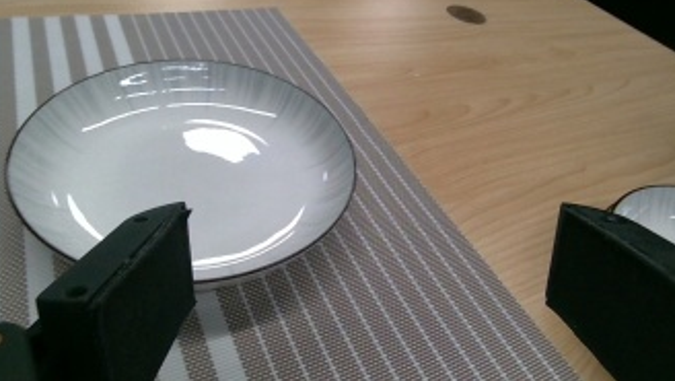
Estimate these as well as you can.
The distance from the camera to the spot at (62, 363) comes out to 6.2 centimeters.
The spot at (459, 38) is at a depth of 48.8 centimeters.
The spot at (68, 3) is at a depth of 39.0 centimeters.
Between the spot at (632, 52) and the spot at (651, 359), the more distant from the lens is the spot at (632, 52).
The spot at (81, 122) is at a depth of 26.1 centimeters.
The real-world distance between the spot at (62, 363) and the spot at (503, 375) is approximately 20.5 centimeters.
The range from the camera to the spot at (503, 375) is 21.5 centimeters.
